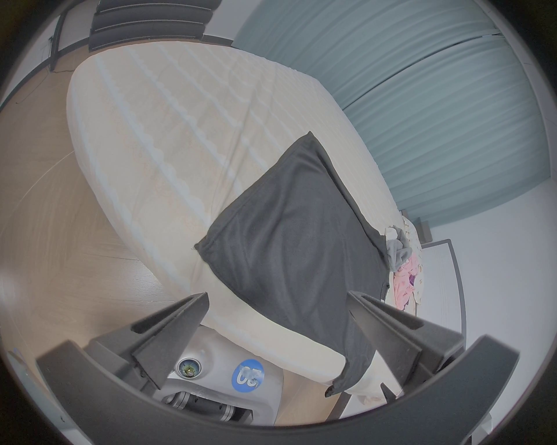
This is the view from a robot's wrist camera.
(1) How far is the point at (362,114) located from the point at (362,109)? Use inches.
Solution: My estimate is 2.0 in.
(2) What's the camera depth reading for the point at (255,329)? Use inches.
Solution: 6.9 in.
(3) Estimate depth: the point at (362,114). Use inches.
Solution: Looks like 44.3 in.
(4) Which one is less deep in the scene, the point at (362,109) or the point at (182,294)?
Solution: The point at (182,294), by the look of it.
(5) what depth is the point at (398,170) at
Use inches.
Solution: Around 49.6 in.
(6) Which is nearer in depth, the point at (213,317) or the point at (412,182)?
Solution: The point at (213,317) is nearer.
